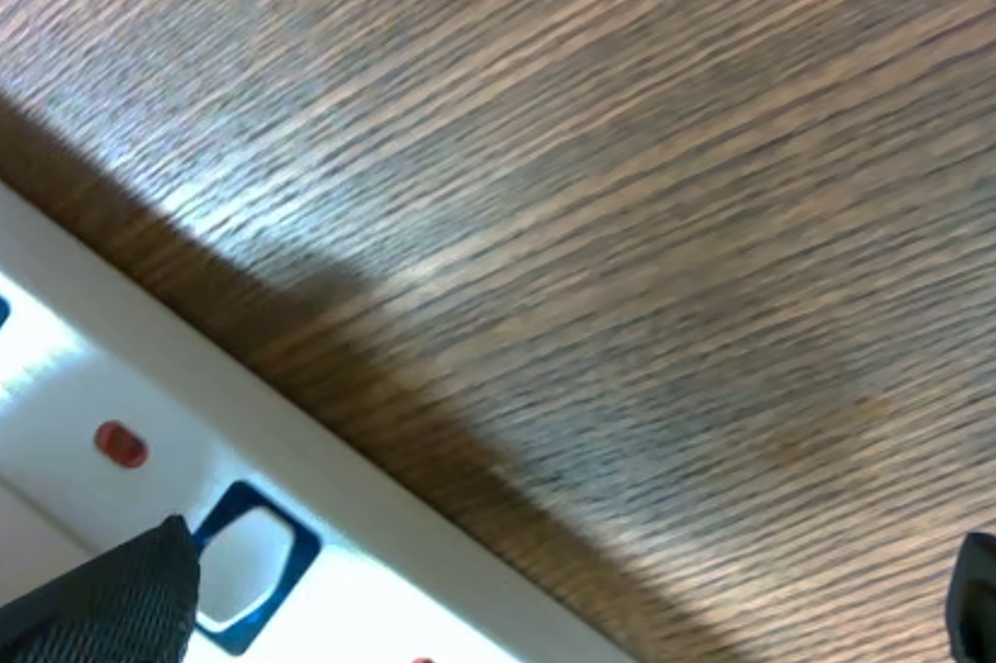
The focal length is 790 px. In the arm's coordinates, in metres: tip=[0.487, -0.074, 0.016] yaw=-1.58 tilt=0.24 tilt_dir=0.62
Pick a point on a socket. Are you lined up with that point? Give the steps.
Socket: at (30, 456)
Spot straight below the gripper: (598, 469)
Offset right in the picture ≈ -0.076 m
Offset up in the picture ≈ 0.007 m
Picture right, in the arm's axes = (cos(yaw), sin(yaw)) = (cos(-1.58), sin(-1.58)) = (-0.009, -1.000)
Picture up, in the arm's axes = (-sin(yaw), cos(yaw)) = (1.000, -0.009)
Move = offset right · picture right + offset up · picture up = -0.076 · (-0.009, -1.000) + 0.007 · (1.000, -0.009) = (0.008, 0.076) m
New position = tip + move = (0.487, -0.074) + (0.008, 0.076) = (0.495, 0.002) m
Distance to move = √(0.008² + 0.076²) = 0.076 m
Lined up (within 0.02 m)? 0.076 ≥ 0.02, so no
